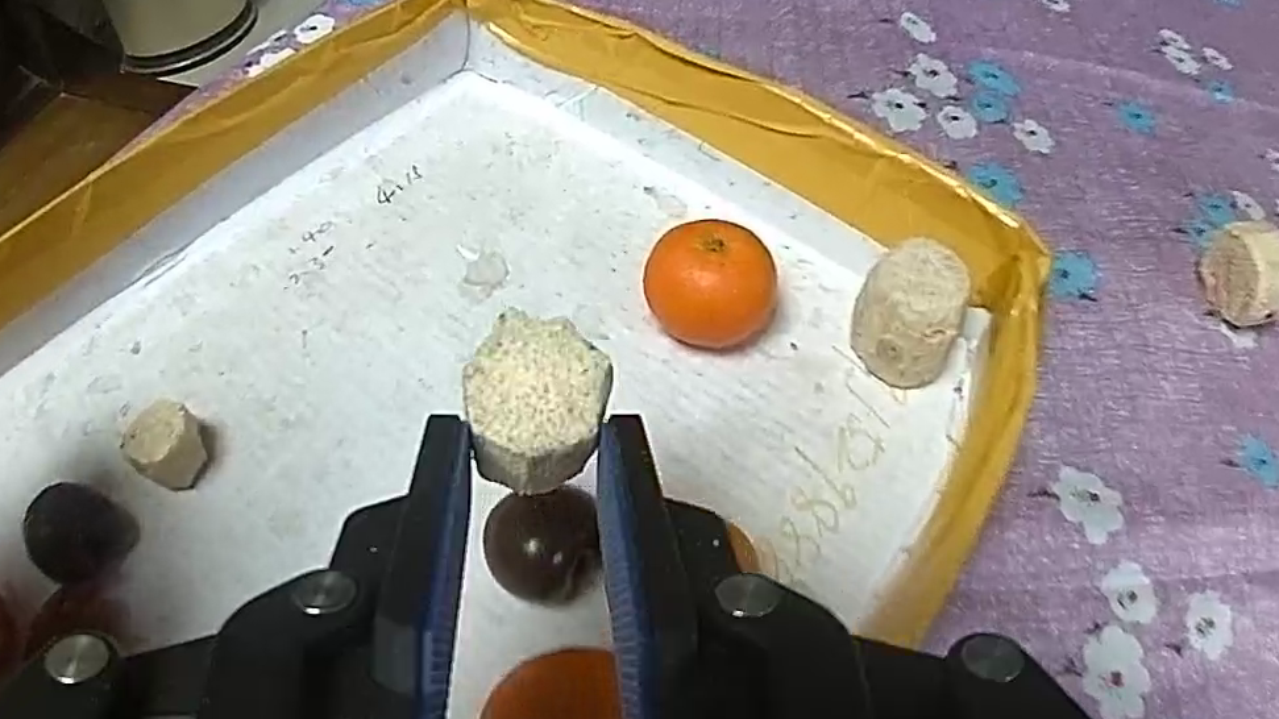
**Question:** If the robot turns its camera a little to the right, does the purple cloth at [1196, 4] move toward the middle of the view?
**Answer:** yes

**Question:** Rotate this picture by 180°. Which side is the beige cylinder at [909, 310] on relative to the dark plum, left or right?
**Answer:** left

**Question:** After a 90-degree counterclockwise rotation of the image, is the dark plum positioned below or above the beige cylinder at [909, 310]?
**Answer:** below

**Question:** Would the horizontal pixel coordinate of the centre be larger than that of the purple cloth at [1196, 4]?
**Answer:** no

